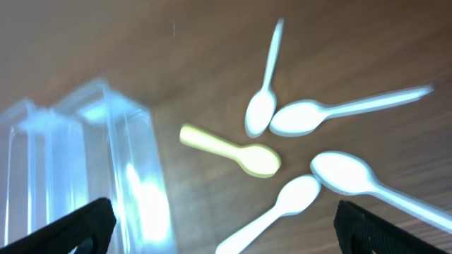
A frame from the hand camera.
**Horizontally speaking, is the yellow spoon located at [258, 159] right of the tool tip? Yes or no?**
yes

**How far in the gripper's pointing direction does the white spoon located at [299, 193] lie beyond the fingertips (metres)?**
0.147 metres

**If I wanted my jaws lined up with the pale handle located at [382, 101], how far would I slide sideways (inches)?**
7.2 inches right

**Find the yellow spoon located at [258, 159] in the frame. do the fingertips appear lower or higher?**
lower

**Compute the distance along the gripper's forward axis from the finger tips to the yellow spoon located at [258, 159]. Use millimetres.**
184 millimetres

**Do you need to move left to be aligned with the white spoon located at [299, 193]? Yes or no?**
no

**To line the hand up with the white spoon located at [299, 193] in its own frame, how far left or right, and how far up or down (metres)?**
0.090 metres right, then 0.118 metres down

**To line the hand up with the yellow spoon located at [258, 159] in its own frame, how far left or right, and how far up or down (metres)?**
0.044 metres right, then 0.093 metres down

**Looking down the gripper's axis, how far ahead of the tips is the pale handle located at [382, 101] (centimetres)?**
18.0 centimetres

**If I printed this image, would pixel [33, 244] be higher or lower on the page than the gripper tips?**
lower

